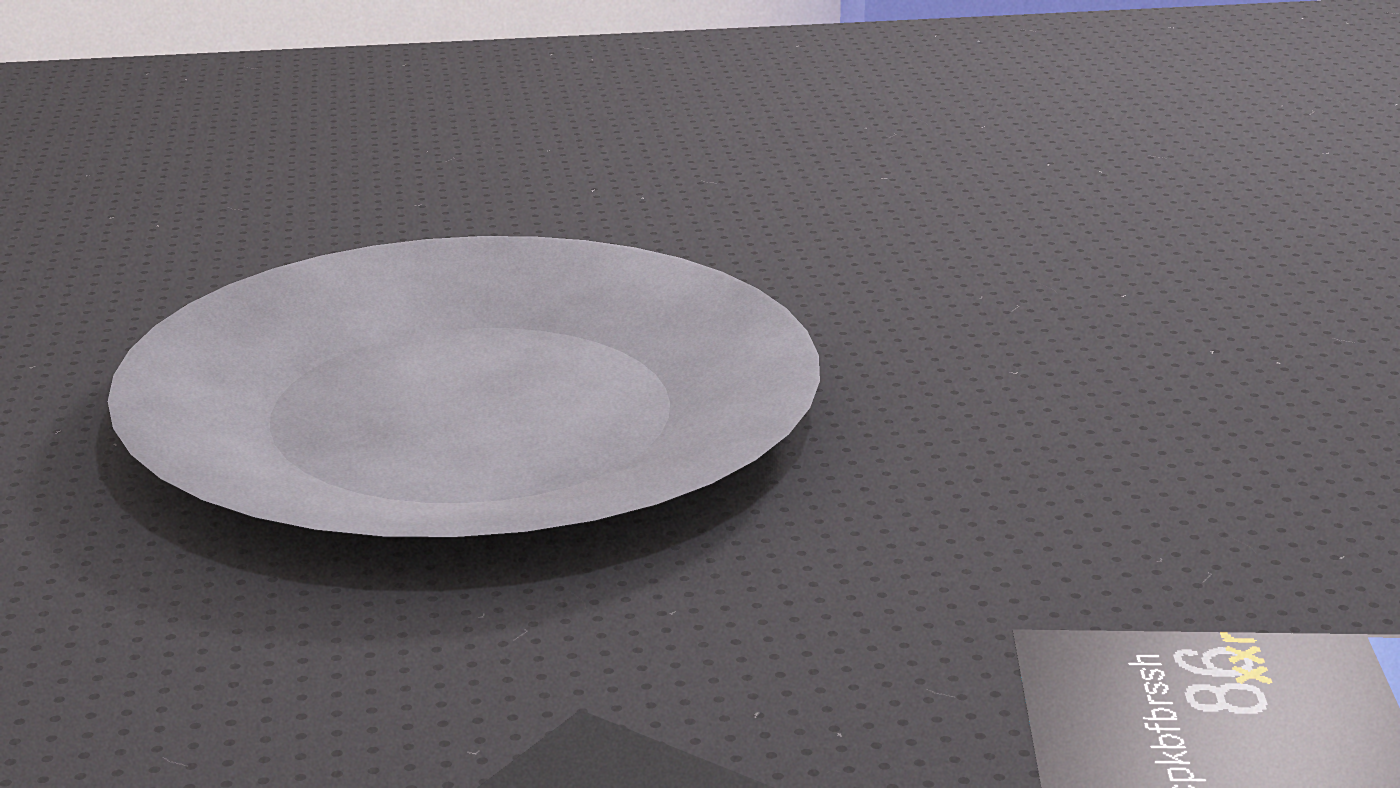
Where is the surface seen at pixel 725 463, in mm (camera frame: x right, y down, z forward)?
(7, 19, 611)

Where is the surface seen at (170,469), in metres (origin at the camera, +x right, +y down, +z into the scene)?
(-0.147, 0.021, 0.608)

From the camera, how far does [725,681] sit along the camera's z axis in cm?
54.3

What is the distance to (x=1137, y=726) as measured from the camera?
1.721ft

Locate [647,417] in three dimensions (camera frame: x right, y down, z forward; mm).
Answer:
(-16, 7, 668)

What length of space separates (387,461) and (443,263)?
4.98 inches

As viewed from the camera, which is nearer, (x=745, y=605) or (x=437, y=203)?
(x=745, y=605)

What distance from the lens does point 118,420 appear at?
634 mm

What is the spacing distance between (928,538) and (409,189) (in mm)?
331

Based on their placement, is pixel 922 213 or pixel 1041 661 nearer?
pixel 1041 661

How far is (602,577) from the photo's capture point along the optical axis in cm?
58.9

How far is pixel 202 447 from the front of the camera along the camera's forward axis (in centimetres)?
63.2

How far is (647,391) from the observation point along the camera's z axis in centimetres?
68.4

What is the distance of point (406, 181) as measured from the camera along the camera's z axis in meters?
0.868

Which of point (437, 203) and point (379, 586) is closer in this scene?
point (379, 586)

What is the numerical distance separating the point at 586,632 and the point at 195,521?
12.8cm

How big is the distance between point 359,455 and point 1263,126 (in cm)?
45.7

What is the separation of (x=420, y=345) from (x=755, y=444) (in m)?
0.147

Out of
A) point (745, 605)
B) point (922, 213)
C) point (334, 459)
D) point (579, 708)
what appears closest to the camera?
point (579, 708)

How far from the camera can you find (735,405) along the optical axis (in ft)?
2.156

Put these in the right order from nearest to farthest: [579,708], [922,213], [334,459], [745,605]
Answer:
[579,708]
[745,605]
[334,459]
[922,213]

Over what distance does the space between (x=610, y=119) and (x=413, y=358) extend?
0.258m

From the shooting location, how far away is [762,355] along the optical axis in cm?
68.3
